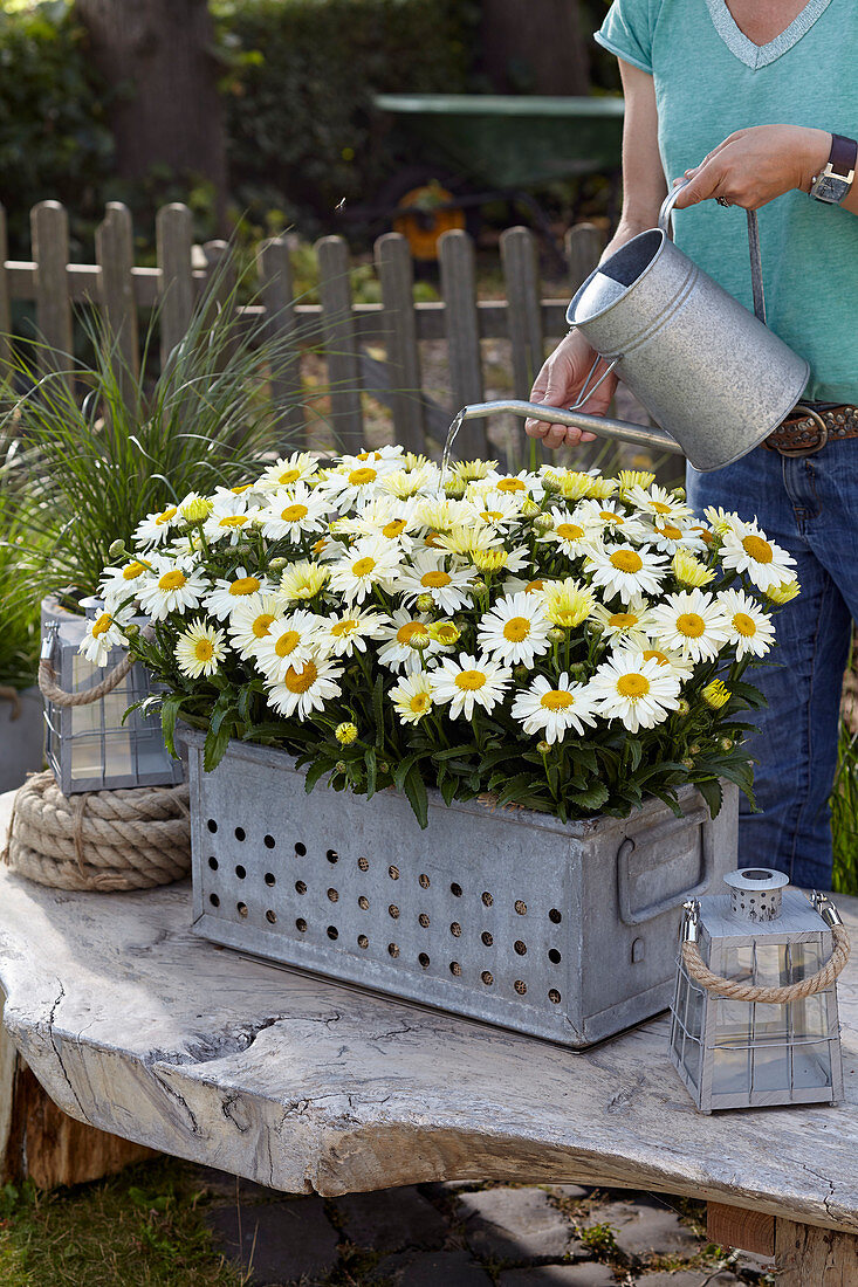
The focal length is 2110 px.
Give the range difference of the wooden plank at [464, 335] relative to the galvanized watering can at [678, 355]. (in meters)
2.50
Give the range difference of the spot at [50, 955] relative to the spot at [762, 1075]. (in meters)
0.32
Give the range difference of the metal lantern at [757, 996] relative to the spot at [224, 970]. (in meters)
-0.34
